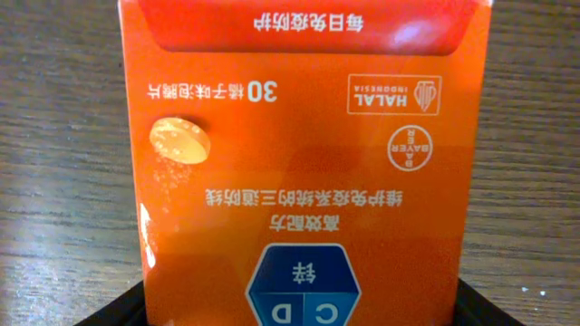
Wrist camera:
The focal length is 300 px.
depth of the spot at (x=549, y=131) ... 10 cm
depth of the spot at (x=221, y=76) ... 6 cm
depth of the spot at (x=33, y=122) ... 10 cm
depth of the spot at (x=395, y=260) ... 6 cm
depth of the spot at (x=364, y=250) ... 6 cm
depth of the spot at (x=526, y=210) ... 10 cm
